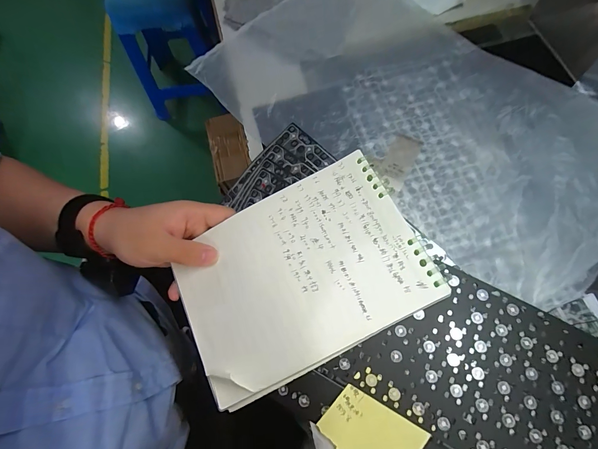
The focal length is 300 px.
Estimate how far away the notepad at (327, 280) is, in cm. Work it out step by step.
Opposite edges: (197, 346), (413, 229)
Physical size ≈ 21.2 cm
Size in the image = √((413 - 197)² + (346 - 229)²) = 246 px
Depth = focal length · physical size / size in the image = 300 · 21.2 / 246 = 25.9 cm
